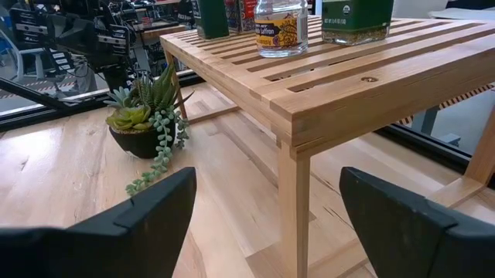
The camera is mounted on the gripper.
What is the longest dimension of the plant at (128, 119) in cm? Round it.
=> 6 cm
